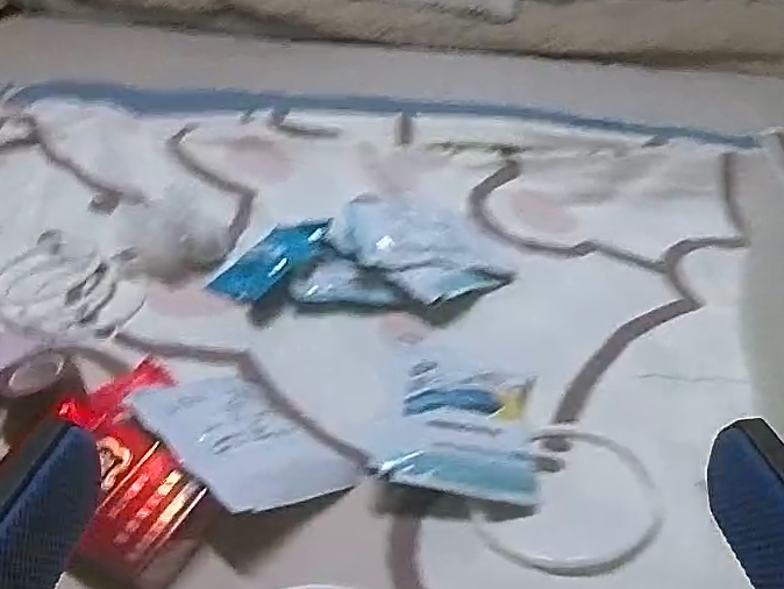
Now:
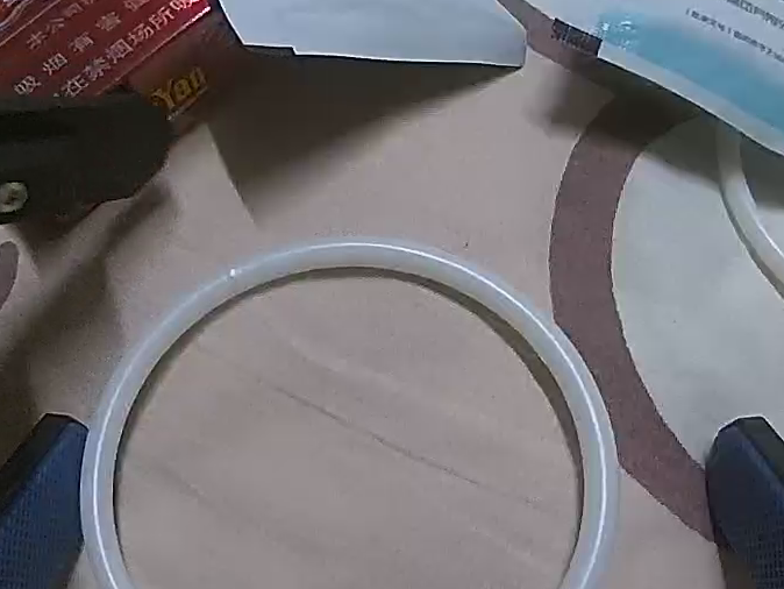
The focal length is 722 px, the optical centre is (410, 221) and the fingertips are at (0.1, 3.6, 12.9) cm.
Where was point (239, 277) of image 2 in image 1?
out of view
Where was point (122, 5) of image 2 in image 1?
[156, 491]
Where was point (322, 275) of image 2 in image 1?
out of view
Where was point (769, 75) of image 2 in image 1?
[481, 462]
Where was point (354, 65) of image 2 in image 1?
[279, 509]
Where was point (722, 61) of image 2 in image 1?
[455, 463]
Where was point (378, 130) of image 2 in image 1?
[292, 533]
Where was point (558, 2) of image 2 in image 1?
[368, 443]
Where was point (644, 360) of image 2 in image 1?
out of view
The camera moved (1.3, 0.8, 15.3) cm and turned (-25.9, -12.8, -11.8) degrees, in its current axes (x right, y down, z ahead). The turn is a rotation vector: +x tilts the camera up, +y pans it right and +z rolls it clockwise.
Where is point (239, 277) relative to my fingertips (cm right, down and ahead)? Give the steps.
Match in image 1: out of view, so can't triangulate
Depth by eye ≈ 12.3 cm
Right of the camera = (x - centre x) · depth / focal length = (239 - 410) · 12.3 / 722 = -2.9 cm
Down from the camera = (y - centre y) · depth / focal length = (277 - 221) · 12.3 / 722 = 1.0 cm
Offset = (right, down, depth) - fingertips = (-2.9, 1.0, 12.3) - (0.1, 3.6, 12.9) = (-3.0, -2.6, -0.6) cm
Would the fingertips close on that exact spot? no
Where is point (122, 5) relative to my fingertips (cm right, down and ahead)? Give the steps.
Match in image 1: (156, 491)
Lens distortion: too large to triangulate
Depth by eye ≈ 12.9 cm
Right of the camera ≈ -5.6 cm
Down from the camera ≈ -4.2 cm
Offset = (right, down, depth) - fingertips = (-5.6, -4.2, 12.9) - (0.1, 3.6, 12.9) = (-5.7, -7.8, 0.0) cm
Would the fingertips close on that exact spot? no
